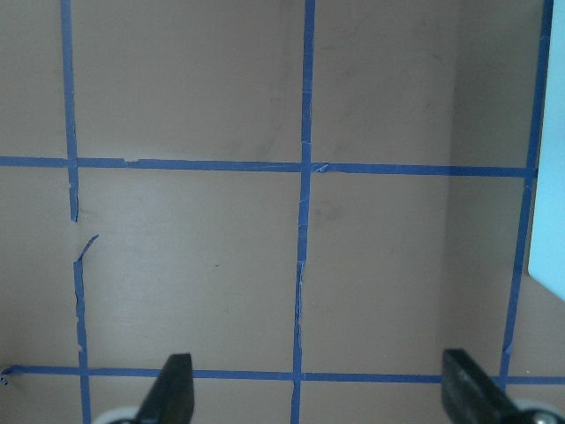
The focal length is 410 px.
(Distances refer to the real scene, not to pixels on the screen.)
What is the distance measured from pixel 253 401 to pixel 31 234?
31.3cm

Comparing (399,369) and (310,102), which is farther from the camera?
(399,369)

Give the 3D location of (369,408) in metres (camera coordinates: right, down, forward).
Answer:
(0.100, 0.230, 0.481)

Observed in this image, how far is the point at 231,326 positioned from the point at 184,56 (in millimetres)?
293

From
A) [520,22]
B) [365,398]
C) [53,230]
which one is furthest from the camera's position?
[365,398]

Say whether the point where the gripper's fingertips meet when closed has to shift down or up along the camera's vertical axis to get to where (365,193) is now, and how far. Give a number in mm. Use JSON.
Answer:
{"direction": "up", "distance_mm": 77}

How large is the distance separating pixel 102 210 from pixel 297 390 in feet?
0.983

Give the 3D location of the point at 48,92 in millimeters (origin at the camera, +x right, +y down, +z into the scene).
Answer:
(-243, -123, 421)

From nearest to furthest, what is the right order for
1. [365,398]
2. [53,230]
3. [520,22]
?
[520,22] → [53,230] → [365,398]

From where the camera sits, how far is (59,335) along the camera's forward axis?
18.38 inches

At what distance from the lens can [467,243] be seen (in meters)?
0.447

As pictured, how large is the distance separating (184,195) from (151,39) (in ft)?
0.527

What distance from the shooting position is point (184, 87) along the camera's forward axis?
420 mm

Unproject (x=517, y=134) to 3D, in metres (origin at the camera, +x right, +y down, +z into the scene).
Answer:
(0.243, -0.081, 0.427)

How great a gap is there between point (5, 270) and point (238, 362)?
27.9 cm

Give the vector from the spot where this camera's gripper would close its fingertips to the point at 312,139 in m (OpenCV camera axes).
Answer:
(0.017, -0.134, 0.268)

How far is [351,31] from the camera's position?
410mm

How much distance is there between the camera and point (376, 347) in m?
0.468

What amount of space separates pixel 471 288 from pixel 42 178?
481 mm

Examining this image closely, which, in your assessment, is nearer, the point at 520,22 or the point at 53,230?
the point at 520,22

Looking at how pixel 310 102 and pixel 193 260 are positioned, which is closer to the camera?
pixel 310 102

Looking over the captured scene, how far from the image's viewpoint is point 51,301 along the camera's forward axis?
0.460m

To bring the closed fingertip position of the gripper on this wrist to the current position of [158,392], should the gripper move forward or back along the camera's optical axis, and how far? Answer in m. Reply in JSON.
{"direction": "back", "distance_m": 0.043}

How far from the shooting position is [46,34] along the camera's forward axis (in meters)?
0.411

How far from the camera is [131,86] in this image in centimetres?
42.0

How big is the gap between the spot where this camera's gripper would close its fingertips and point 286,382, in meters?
0.345

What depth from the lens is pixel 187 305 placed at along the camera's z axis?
1.510ft
